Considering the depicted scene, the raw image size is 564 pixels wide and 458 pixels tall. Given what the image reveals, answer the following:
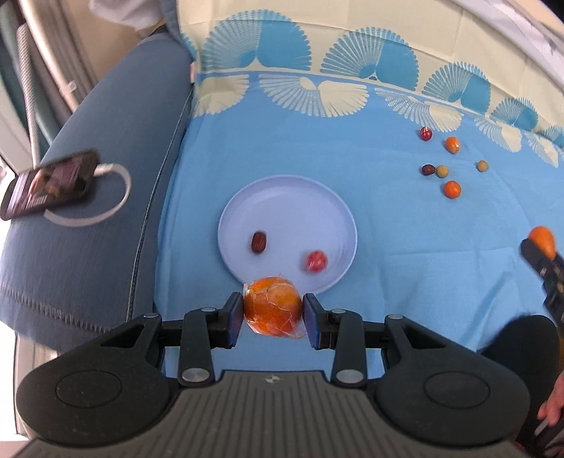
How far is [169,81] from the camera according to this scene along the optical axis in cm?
42.7

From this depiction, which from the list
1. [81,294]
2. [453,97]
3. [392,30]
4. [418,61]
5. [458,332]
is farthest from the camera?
[453,97]

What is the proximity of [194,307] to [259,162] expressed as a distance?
27.7cm

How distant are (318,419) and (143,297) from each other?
32.0 cm

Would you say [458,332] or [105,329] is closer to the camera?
[105,329]

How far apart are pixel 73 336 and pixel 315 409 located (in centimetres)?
27.0

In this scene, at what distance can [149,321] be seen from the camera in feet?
0.286

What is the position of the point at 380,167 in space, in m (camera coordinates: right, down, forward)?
(0.204, -0.131, 0.463)

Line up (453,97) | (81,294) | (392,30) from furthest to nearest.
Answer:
(453,97), (392,30), (81,294)

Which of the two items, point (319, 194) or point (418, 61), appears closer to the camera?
point (319, 194)

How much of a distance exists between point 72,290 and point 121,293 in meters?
0.070

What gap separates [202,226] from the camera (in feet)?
1.287

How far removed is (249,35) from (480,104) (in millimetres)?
719

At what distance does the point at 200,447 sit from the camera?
0.036 metres

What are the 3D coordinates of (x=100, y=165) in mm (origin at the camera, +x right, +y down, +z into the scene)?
(-210, -85, 258)

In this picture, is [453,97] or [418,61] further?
[453,97]

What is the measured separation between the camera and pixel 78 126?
0.951ft

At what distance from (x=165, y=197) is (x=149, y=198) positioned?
48 mm

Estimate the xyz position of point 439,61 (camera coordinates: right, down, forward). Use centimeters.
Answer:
(44.8, -47.2, 48.7)

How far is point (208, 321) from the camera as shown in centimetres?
9.7

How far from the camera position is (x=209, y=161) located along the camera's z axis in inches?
18.13

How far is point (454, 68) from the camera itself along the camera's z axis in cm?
48.7

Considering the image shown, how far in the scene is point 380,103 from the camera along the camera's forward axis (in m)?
0.558
